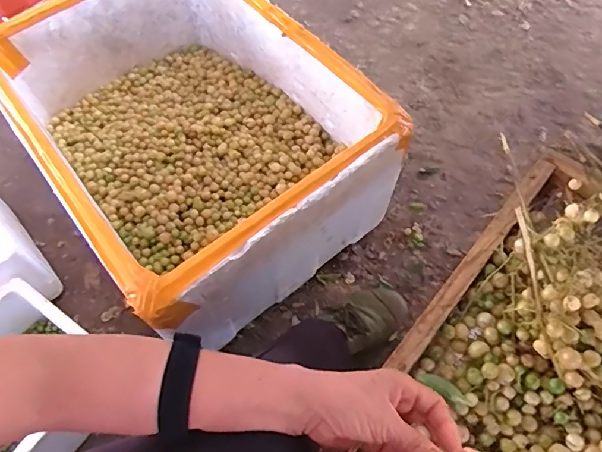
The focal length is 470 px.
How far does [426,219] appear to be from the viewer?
89.4cm

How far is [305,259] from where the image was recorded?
2.442 ft

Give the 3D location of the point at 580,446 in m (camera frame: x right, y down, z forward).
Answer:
(0.242, 0.190, 0.420)

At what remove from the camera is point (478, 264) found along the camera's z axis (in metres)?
0.50

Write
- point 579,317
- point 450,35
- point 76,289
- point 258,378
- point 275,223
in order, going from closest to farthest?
1. point 258,378
2. point 579,317
3. point 275,223
4. point 76,289
5. point 450,35

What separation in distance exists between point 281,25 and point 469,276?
477mm

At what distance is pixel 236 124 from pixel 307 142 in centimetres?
12.7

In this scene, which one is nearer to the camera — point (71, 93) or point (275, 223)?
point (275, 223)

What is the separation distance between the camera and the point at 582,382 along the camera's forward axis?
43.0 cm

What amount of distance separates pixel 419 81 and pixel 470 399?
2.606ft

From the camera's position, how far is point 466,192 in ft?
2.98

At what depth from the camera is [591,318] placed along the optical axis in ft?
1.39

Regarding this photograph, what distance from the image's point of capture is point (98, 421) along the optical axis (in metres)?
0.32

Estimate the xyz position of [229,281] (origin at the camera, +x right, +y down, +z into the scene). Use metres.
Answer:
(-0.092, 0.070, 0.597)

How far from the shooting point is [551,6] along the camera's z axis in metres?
1.15

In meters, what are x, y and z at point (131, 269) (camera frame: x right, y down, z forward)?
(-0.196, 0.050, 0.533)

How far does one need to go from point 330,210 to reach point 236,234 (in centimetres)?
16.1

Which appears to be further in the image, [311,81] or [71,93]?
[71,93]

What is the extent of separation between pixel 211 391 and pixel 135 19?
29.09 inches

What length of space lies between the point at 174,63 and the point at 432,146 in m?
0.56

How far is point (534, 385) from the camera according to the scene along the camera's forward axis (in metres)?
0.44

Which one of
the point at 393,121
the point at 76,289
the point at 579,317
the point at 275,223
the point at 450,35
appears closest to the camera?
the point at 579,317

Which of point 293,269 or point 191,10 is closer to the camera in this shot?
point 293,269
